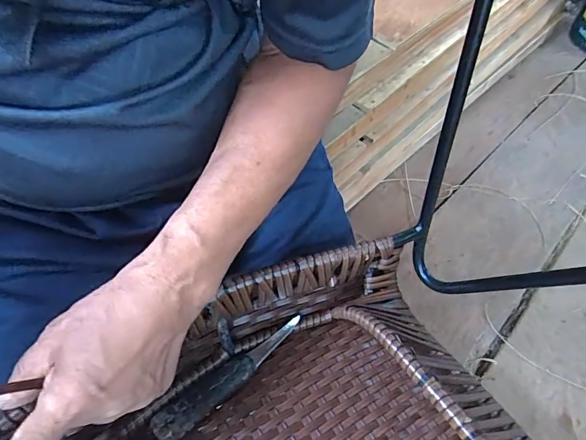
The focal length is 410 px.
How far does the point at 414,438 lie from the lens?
0.332 metres

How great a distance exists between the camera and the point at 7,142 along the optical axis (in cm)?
27.4

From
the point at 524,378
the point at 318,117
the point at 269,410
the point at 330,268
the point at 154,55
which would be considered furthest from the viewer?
the point at 524,378

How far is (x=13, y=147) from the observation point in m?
0.277

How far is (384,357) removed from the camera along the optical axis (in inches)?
15.51

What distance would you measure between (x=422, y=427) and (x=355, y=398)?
2.49 inches

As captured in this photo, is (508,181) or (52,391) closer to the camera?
(52,391)

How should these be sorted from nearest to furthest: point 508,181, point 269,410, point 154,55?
point 154,55 < point 269,410 < point 508,181

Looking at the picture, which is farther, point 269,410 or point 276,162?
point 269,410

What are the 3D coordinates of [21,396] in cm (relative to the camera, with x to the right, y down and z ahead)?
(-16.2, 10.8, 26.1)

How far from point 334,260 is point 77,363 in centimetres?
21.9

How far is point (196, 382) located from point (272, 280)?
0.108 metres

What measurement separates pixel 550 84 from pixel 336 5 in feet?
4.312

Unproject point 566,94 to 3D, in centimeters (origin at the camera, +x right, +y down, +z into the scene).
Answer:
(85.7, -38.9, 120.6)

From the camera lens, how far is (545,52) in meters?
1.370

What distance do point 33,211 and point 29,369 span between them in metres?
0.141

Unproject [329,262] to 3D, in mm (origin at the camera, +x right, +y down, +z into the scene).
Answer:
(36, 40, 381)

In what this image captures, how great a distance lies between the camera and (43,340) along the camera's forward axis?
0.261m

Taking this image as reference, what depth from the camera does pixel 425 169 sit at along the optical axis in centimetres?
104.6

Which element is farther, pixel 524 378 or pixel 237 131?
pixel 524 378

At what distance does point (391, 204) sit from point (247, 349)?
2.144 ft

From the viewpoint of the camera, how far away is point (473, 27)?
0.294 meters

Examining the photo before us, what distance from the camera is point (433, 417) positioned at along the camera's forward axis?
0.347 meters
